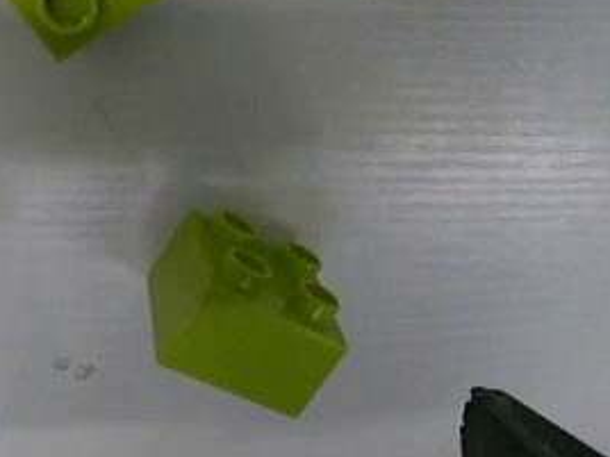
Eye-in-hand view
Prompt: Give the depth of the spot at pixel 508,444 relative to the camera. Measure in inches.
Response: 4.7 inches, roughly.

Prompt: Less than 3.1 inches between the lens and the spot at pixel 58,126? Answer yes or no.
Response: No.

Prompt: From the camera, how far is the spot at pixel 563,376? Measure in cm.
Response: It's 22.6 centimeters away.

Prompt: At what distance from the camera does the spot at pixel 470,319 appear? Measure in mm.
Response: It's 211 millimeters away.

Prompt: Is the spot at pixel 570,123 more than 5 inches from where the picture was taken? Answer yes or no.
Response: Yes.

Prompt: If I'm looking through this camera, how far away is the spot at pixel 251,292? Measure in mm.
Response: It's 163 millimeters away.

